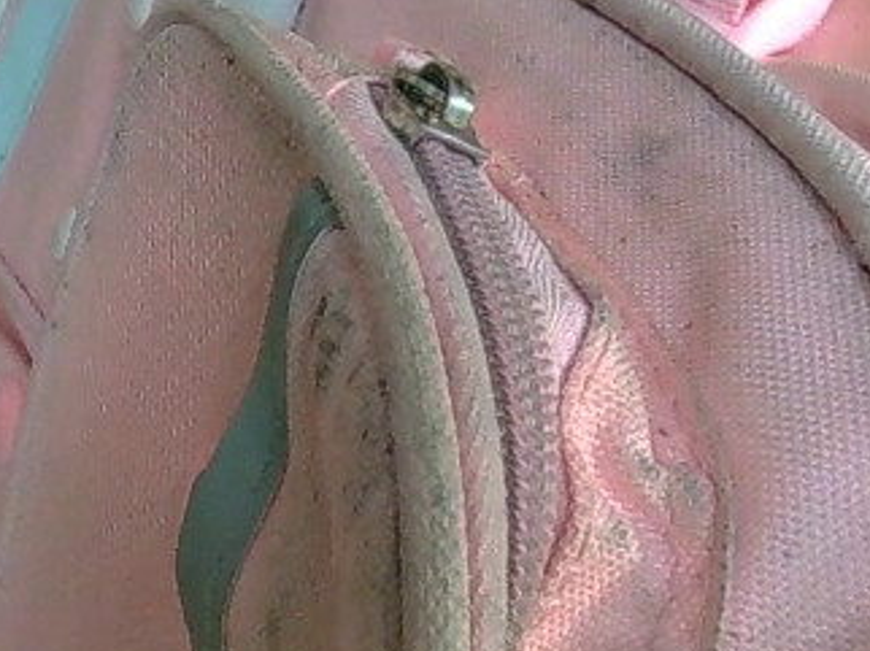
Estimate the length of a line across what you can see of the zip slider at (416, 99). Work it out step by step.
Real size ≈ 1.0 cm
Edge pixels: (383, 92), (475, 112)
Size in the image = √((475 − 383)² + (112 − 92)²) = 94 px
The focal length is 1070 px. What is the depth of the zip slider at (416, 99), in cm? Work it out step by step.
Distance = focal length × real size ÷ size in the image = 1070 × 1.0 ÷ 94 = 11.4 cm
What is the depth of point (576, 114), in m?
0.129
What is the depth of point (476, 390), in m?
0.087
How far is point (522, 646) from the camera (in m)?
0.091
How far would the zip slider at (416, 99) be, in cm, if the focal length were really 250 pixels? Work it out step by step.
Distance = focal length × real size ÷ size in the image = 250 × 1.0 ÷ 94 = 2.7 cm
